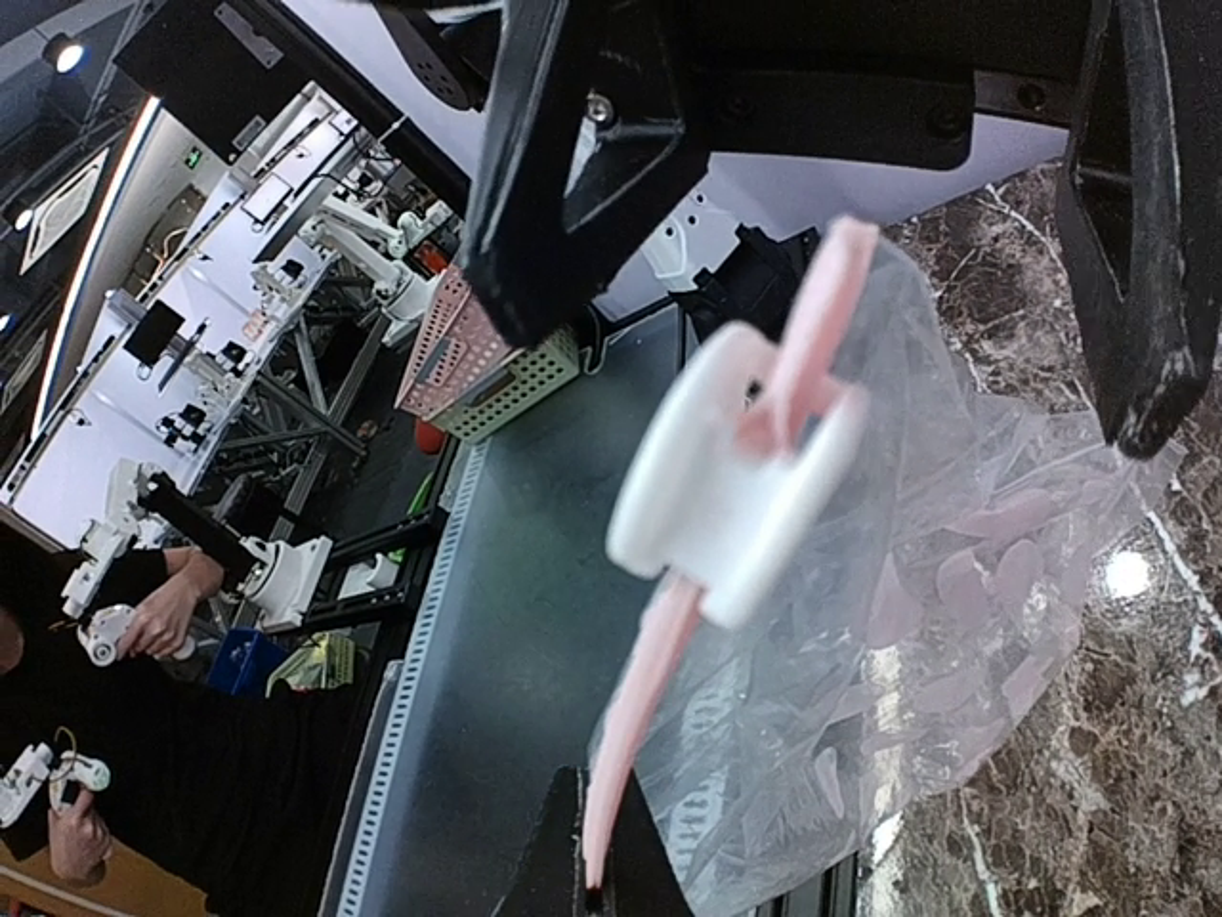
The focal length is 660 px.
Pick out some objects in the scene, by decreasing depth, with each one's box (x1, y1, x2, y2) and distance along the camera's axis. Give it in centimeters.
1. black monitor: [124, 300, 185, 367], 274.2 cm
2. blue plastic bin: [208, 629, 288, 697], 188.9 cm
3. light green plastic basket: [430, 329, 580, 443], 77.4 cm
4. pink plastic piece: [397, 267, 519, 420], 73.2 cm
5. black monitor: [116, 0, 307, 162], 61.4 cm

